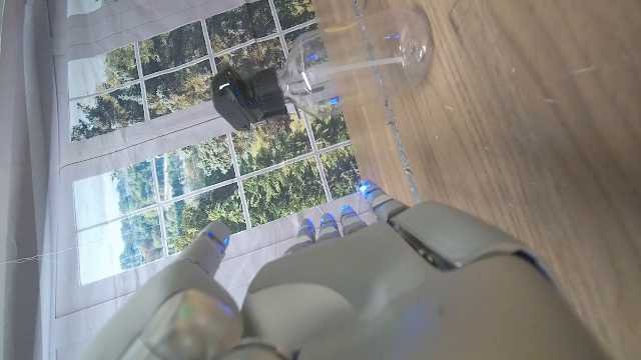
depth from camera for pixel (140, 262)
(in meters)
0.514 m
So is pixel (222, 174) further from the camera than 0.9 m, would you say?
no
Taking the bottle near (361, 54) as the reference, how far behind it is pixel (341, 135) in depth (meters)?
0.381 m
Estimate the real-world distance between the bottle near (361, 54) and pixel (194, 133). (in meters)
0.524 m
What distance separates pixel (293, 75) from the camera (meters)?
0.183 m
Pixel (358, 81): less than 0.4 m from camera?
yes
